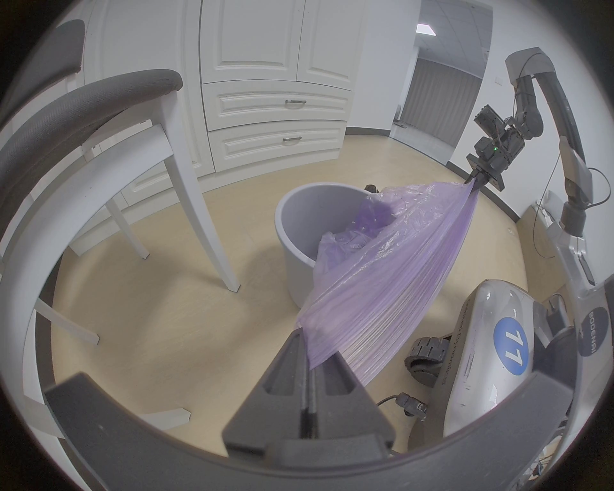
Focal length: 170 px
the spot at pixel (201, 211)-the spot at pixel (292, 122) closer to camera = spot at pixel (201, 211)
range to the spot at pixel (249, 204) (m) = 0.644
farther one between the spot at pixel (402, 367) and the spot at pixel (185, 119) = spot at pixel (185, 119)
range to the spot at pixel (189, 178) (m) = 0.175
distance from camera to the spot at pixel (200, 277) (m) = 0.416
